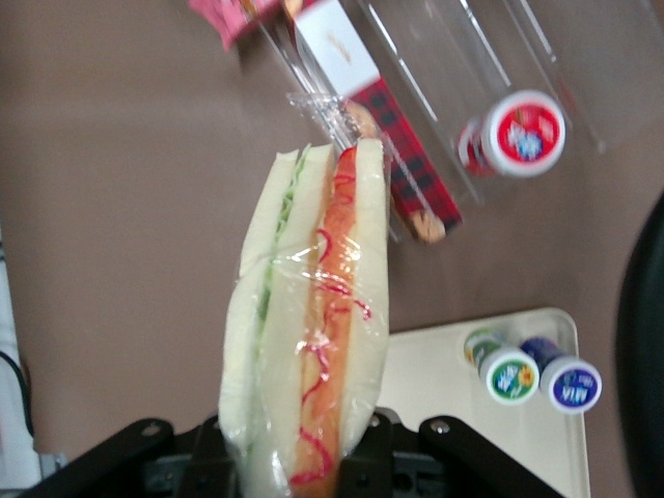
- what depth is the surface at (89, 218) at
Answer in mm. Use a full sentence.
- The distance from the camera to the surface at (89, 218) is 463 mm.
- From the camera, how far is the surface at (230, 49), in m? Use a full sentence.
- From the viewpoint of this photo, the surface at (230, 49) is 0.433 m away.
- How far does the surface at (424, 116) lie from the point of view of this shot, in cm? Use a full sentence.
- Along the camera's viewing axis, the surface at (424, 116) is 44.3 cm out.
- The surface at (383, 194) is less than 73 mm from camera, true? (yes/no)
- no
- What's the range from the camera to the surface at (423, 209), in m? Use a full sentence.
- Looking through the camera, the surface at (423, 209) is about 0.347 m away.
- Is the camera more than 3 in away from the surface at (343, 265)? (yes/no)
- yes
